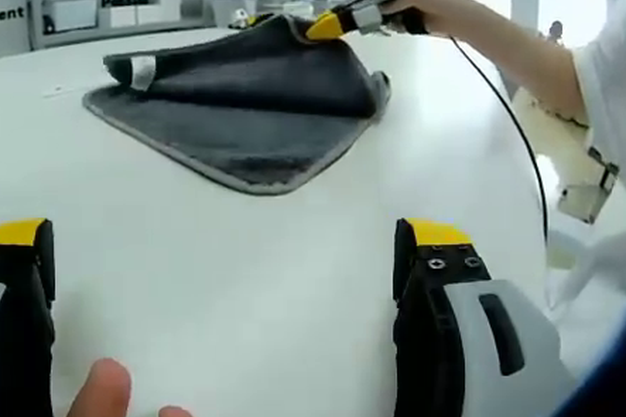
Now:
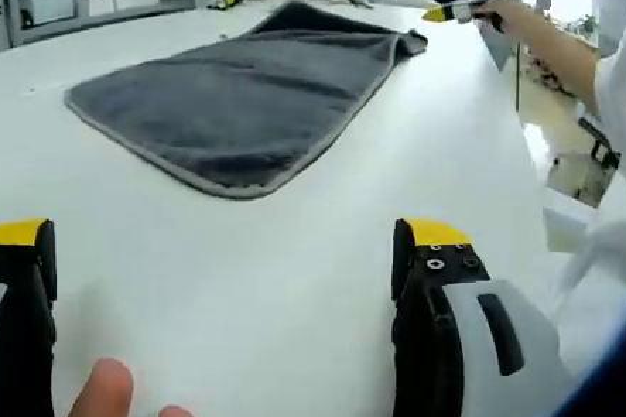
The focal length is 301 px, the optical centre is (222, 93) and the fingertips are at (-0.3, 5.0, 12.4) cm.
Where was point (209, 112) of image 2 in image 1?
[231, 116]
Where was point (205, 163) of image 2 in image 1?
[229, 162]
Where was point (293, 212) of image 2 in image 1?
[304, 215]
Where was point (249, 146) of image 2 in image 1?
[271, 148]
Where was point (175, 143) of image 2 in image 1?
[199, 144]
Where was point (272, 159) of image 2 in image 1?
[293, 160]
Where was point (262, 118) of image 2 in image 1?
[280, 123]
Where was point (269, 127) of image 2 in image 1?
[287, 133]
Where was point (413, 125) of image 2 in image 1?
[423, 135]
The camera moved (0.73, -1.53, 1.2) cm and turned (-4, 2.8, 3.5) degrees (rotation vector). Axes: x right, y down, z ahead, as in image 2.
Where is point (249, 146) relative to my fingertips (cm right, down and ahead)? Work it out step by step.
In image 1: (271, 148)
Lens distortion: small
Corrected for the turn = (271, 148) rotated by (4, -2.8, -3.5) degrees = (258, 124)
Shift in y = 124 - 146 = -22 px
Pixels from centre = 124 - 93 = 31 px
Depth = (focal length * move down - pixels from centre * move ahead) / shift = (301 * (-1.53) - 31 * 1.2) / (-22) = (-460.53 - 37.2) / (-22) = -497.73 / (-22) = 22.6 cm
Right of the camera = (x - centre x) * depth / focal length = (249 - 222) * 22.6 / 301 = 2.0 cm
Down from the camera = (y - centre y) * depth / focal length = (146 - 93) * 22.6 / 301 = 4.0 cm
From the fingertips = (right, down, depth) - fingertips = (2.0, 4.0, 22.6) - (-0.3, 5.0, 12.4) = (2.3, -1.0, 10.2) cm
Would the fingertips close on that exact spot? no
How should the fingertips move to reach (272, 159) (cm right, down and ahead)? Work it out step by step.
In image 1: (293, 160)
Lens distortion: small
Corrected for the turn = (293, 160) rotated by (4, -2.8, -3.5) degrees = (280, 134)
Shift in y = 134 - 159 = -25 px
Pixels from centre = 134 - 93 = 41 px
Depth = (focal length * move down - pixels from centre * move ahead) / shift = (301 * (-1.53) - 41 * 1.2) / (-25) = (-460.53 - 49.2) / (-25) = -509.73 / (-25) = 20.4 cm
Right of the camera ~ 3.5 cm
Down from the camera ~ 4.6 cm
From the fingertips = (right, down, depth) - fingertips = (3.5, 4.6, 20.4) - (-0.3, 5.0, 12.4) = (3.8, -0.4, 8.0) cm
Would the fingertips close on that exact spot? no
